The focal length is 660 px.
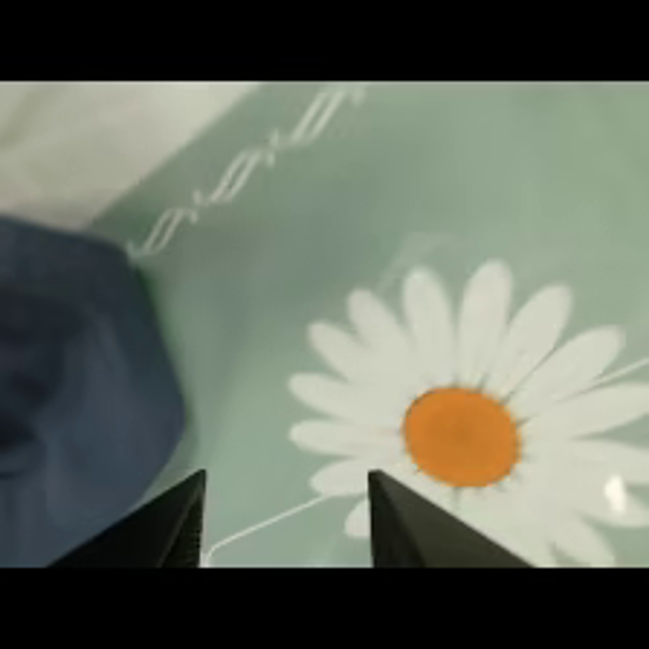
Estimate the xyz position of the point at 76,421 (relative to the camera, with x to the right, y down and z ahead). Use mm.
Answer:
(-90, 27, 292)

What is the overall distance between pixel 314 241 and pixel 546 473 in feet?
0.37

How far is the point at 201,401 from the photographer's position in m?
0.27

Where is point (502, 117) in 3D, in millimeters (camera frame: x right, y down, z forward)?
(67, -74, 201)

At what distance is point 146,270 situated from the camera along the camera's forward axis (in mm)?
263

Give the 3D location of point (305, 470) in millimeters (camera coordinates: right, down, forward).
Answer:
(9, 44, 264)

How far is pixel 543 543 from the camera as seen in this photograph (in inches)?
9.20

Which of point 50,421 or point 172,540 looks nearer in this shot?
point 172,540

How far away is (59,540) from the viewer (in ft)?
1.05

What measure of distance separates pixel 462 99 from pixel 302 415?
12.4 centimetres

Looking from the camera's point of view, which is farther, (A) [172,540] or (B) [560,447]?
(B) [560,447]

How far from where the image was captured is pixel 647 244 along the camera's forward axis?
7.76 inches

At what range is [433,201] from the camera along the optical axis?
8.51 inches

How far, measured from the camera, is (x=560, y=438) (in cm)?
22.2

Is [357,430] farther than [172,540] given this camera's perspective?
Yes

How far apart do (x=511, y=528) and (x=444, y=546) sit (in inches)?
4.28

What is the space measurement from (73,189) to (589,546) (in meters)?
0.23

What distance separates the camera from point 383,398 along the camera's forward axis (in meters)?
0.24

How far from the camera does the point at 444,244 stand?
219 millimetres

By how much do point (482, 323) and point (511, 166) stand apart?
50 millimetres
